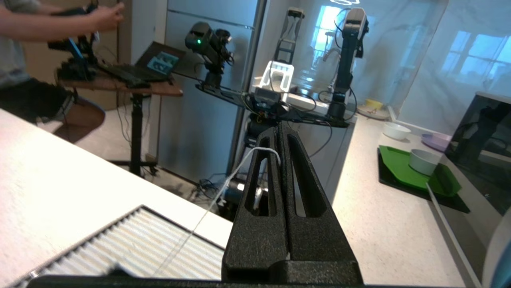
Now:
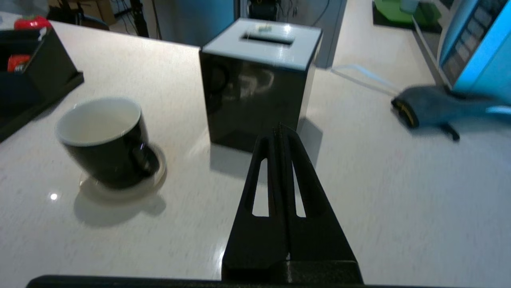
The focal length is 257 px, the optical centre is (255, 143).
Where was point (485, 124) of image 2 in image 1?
out of view
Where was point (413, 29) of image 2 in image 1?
[428, 199]
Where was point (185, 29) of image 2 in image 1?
[183, 127]
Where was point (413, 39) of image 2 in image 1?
[430, 213]
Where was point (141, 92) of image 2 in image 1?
out of view
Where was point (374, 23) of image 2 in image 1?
[380, 178]
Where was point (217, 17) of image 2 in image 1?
[217, 123]
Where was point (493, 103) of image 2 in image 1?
out of view
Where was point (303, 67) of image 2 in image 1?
out of view
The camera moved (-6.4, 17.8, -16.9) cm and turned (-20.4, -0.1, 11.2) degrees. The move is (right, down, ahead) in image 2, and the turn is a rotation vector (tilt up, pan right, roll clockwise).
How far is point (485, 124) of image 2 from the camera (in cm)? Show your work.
Same point in image 1: out of view, so can't triangulate
Depth ≈ 44.5 cm
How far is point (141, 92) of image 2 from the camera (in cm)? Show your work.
Same point in image 1: out of view, so can't triangulate
Depth ≈ 50.1 cm
